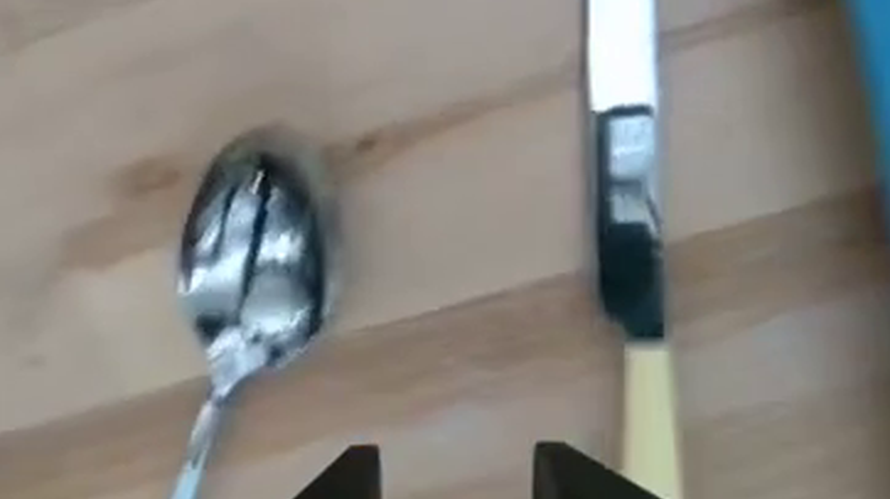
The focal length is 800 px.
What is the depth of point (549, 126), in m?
0.193
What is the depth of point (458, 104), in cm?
19.5
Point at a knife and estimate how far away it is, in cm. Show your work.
Pixel: (623, 18)
Opposite edges: (594, 195), (660, 192)
Apparent size = sqrt((660 - 594)^2 + (195 - 192)^2) = 66 px
Physical size ≈ 1.6 cm
Distance from the camera = focal length * physical size / apparent size = 800 * 1.6 / 66 = 19.4 cm
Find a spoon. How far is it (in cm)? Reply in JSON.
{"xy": [256, 256], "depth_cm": 19.8}
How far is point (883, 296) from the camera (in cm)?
19.1
